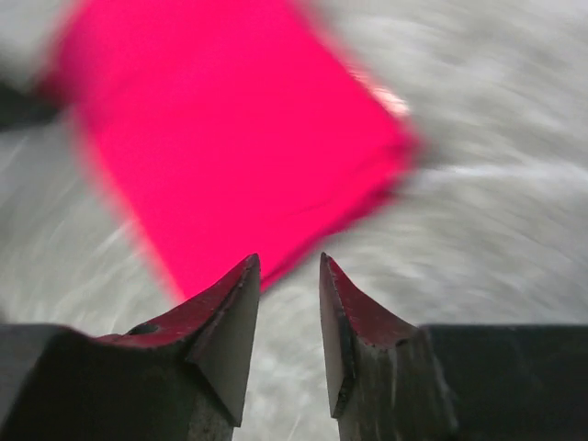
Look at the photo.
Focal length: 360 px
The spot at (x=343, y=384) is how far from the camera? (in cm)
The spot at (x=343, y=384) sits about 6.9 cm away.
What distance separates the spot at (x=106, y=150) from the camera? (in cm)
31.6 cm or so.
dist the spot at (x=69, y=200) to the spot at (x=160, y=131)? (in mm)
Looks like 145 mm.
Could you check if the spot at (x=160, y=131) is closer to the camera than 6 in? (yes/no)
no
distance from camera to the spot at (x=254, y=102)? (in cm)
It's 24.3 cm away.
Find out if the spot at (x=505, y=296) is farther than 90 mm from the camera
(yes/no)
yes
